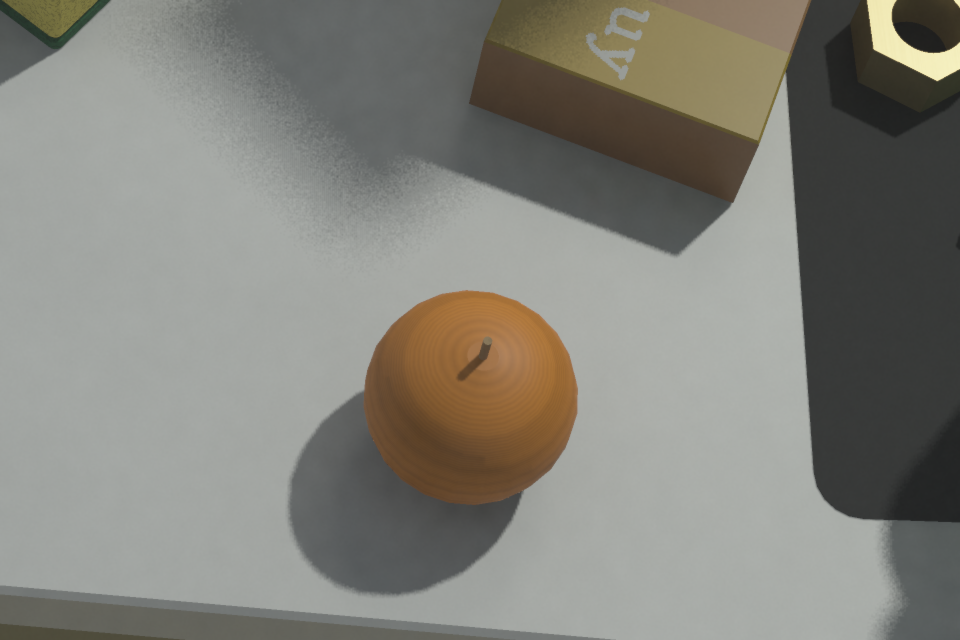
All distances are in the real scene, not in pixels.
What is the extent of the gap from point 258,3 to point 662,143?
0.14 m

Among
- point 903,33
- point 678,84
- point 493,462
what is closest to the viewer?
point 493,462

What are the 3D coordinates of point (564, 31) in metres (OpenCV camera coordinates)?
(0.026, -0.087, 0.811)

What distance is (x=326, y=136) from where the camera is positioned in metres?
0.83

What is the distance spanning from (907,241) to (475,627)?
0.623 ft

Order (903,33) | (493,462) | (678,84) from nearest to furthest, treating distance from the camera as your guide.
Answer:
(493,462), (678,84), (903,33)

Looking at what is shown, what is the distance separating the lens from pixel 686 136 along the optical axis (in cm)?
81.3

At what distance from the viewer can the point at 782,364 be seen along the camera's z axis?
0.82 meters

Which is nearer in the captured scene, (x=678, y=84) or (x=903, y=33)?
(x=678, y=84)

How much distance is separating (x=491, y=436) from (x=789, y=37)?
170mm

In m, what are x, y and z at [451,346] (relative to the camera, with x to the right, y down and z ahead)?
(-0.008, 0.007, 0.744)

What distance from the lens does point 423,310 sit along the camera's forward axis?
0.76 m

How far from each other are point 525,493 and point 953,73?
19.6 centimetres

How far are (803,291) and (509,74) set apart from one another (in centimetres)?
11.3

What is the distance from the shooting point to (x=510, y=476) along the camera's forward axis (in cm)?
74.9

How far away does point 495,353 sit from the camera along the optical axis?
743mm

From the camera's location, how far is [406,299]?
0.81m

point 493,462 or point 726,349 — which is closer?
point 493,462

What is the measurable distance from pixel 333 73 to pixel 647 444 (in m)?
0.15

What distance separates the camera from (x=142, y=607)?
761mm

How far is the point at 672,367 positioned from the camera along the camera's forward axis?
31.94 inches

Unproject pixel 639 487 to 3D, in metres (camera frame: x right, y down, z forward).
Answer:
(0.047, 0.049, 0.793)
